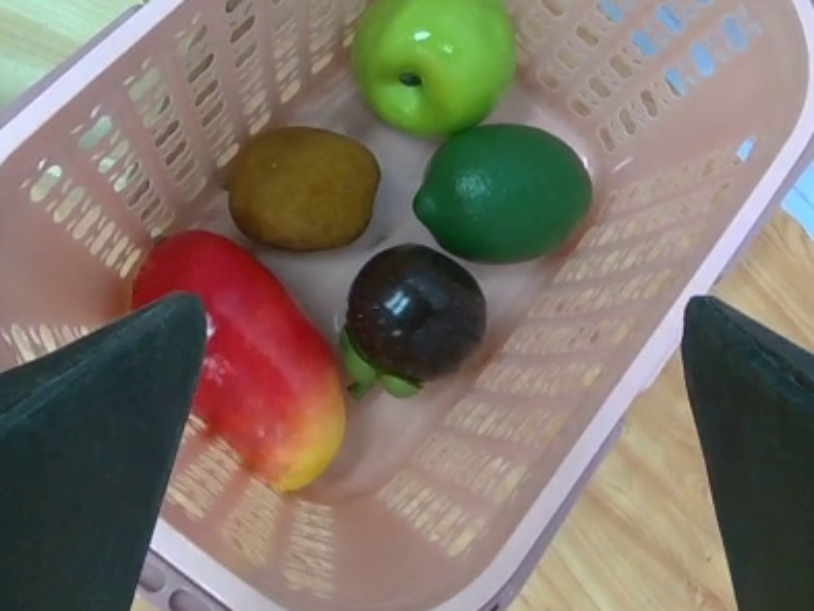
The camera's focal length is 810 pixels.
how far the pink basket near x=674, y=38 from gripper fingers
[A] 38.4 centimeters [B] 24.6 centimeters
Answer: B
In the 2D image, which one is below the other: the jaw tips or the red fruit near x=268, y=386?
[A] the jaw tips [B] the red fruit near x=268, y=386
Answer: B
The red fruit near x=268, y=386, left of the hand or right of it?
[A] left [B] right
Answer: A
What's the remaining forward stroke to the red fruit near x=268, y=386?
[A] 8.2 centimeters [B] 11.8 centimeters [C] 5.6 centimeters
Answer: A
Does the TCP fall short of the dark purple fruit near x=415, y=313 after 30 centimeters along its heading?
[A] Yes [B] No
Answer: B
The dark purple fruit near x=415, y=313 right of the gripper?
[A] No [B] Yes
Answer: A
